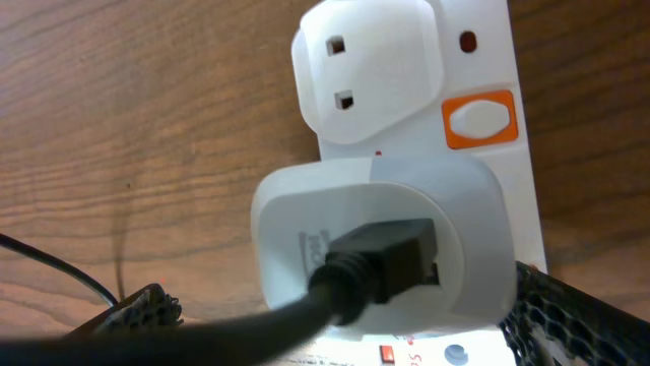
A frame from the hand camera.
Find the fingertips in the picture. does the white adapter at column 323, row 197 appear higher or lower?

higher

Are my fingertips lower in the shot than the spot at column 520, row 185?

yes

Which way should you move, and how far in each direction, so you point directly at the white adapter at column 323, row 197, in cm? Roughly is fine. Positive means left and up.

[0, 3]

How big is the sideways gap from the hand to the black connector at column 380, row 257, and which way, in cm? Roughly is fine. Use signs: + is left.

-1

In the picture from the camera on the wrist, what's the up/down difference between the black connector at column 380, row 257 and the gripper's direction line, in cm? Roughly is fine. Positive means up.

4

